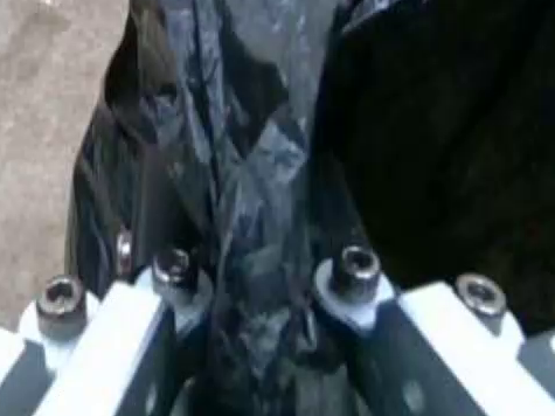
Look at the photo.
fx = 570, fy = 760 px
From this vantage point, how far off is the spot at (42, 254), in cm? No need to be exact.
50 centimetres
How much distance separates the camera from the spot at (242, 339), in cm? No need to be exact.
10 centimetres
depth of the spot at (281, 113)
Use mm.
106 millimetres
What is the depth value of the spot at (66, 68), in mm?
617 millimetres
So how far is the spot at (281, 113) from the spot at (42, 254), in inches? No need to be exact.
18 inches
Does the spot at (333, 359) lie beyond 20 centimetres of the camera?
no
